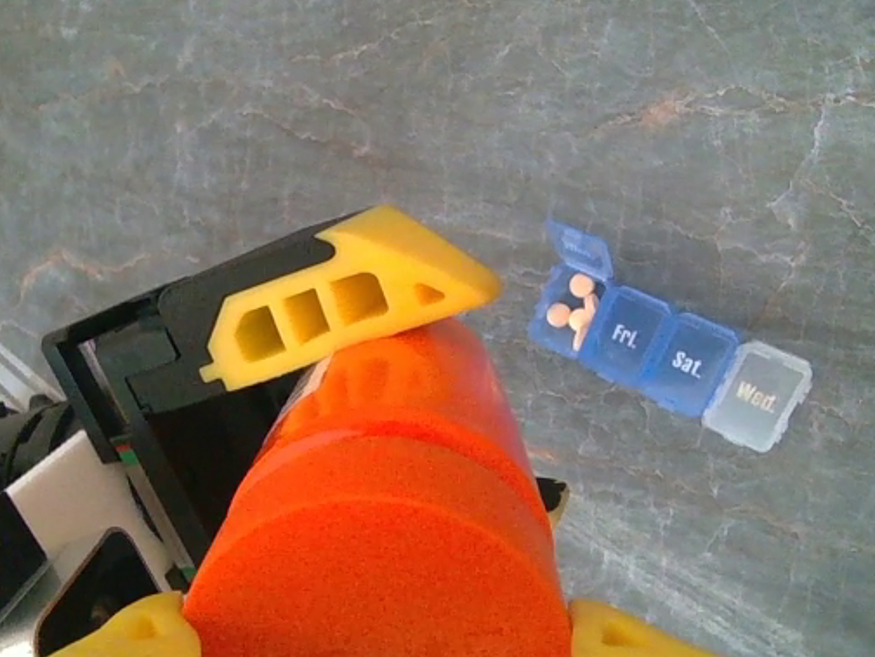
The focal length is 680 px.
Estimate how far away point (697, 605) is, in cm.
31.9
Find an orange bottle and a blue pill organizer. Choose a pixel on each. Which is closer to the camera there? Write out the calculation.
Orange bottle: pixel (375, 609), depth ≈ 7.9 cm
Blue pill organizer: pixel (683, 358), depth ≈ 28.3 cm
Depths: 7.9 < 28.3
Closer: orange bottle
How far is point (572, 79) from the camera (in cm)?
31.0
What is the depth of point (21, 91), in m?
0.540
